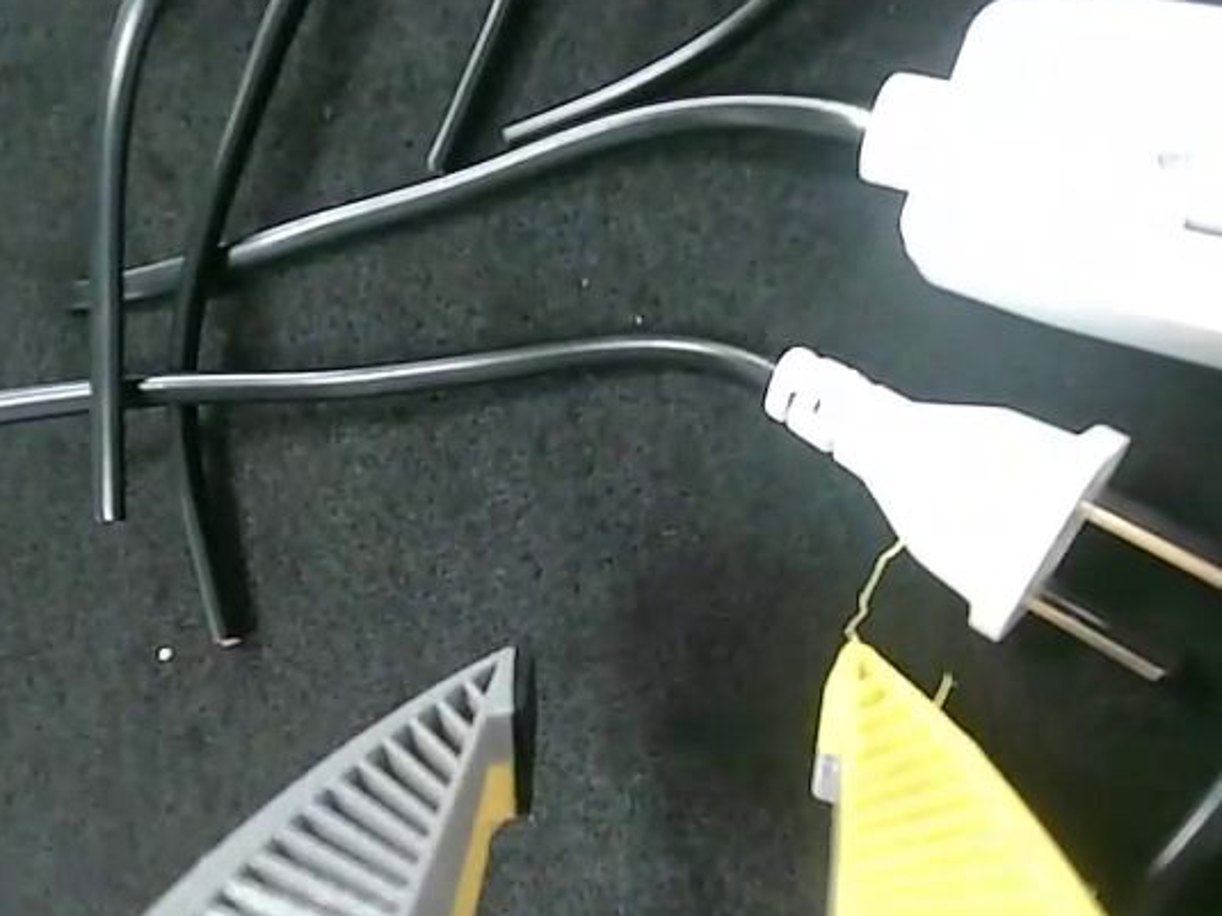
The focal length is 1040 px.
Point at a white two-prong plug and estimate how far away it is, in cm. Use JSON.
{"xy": [967, 487], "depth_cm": 11.2}
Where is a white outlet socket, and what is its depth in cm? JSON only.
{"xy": [1150, 170], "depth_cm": 10.2}
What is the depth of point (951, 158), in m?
0.110
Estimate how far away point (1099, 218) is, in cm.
10.4
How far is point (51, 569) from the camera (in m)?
0.174
